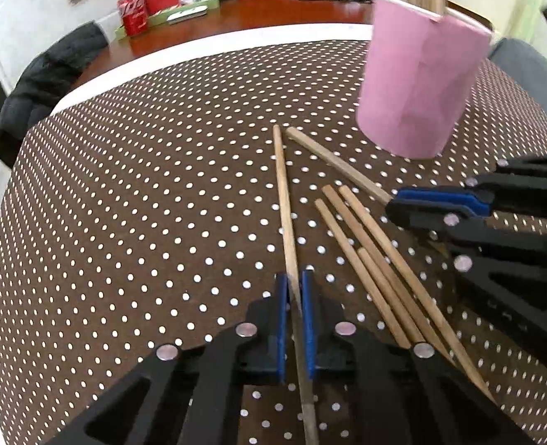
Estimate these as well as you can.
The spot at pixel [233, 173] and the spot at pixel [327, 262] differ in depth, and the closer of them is the spot at pixel [327, 262].
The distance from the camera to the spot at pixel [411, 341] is 4.1 in.
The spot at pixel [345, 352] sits 2.8 in from the camera.
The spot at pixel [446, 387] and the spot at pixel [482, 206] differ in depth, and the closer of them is the spot at pixel [446, 387].
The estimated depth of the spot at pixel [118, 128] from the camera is 8.1 in.
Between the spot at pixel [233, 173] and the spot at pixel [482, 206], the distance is 5.8 in.
